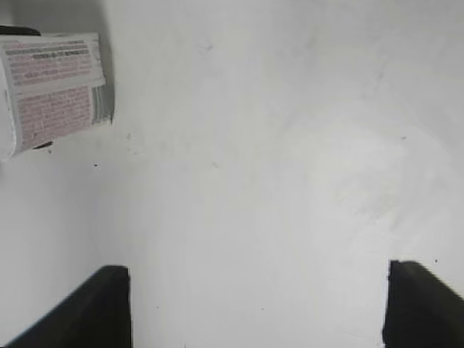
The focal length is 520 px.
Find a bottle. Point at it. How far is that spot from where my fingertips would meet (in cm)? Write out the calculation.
Where the fingertips would meet: at (258, 302), depth ≈ 12.1 cm
Bottle: at (16, 95), depth ≈ 22.6 cm
Ahead = object depth - fingertip depth = 22.6 - 12.1 = 10.5 cm
Right of the fingertips ≈ -10.5 cm
Down from the fingertips ≈ -6.7 cm
Total distance = √(ahead² + right² + down²) = √(10.5² + (-10.5)² + (-6.7)²) = 16.3 cm
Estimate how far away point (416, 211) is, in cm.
28.8
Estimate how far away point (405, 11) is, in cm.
25.8
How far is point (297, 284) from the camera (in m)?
0.32
